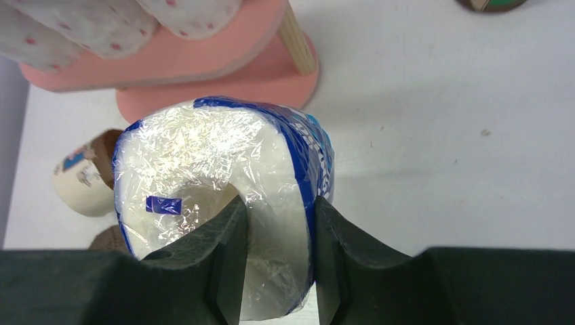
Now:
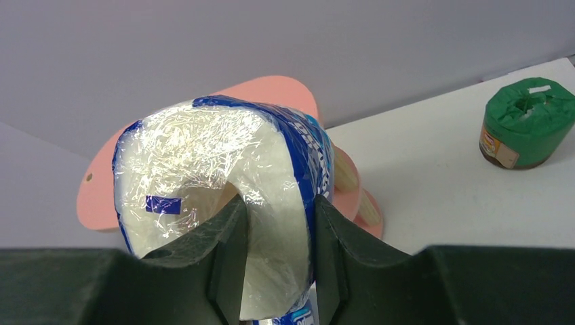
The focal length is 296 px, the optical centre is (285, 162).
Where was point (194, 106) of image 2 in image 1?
moved
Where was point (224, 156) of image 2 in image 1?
moved
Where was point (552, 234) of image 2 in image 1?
[502, 90]
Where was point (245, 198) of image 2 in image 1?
moved
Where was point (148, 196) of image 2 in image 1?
moved
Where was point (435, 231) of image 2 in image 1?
[377, 84]
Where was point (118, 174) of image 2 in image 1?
moved
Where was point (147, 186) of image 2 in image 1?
moved
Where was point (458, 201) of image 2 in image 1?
[409, 50]
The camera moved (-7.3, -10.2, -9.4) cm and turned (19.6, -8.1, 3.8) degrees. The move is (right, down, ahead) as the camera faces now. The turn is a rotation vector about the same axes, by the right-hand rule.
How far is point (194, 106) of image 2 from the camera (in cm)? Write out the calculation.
Same point in image 1: it moved, so can't triangulate
Depth ≈ 13.0 cm
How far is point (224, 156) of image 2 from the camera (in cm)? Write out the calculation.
Same point in image 1: it moved, so can't triangulate
Depth ≈ 12.6 cm
